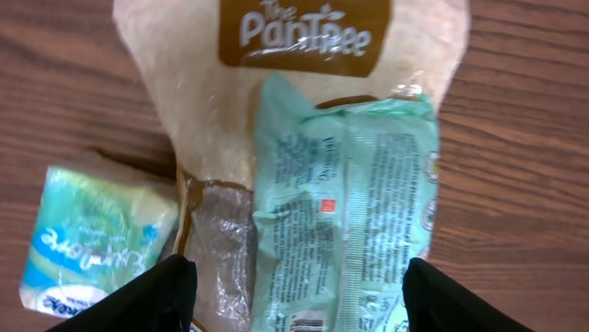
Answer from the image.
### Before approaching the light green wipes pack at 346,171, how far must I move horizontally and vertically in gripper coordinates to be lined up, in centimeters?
2.0cm right and 2.1cm up.

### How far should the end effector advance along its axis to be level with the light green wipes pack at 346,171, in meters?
Approx. 0.030m.

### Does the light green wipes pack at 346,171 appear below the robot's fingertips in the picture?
No.

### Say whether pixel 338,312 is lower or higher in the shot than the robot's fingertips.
Lower.

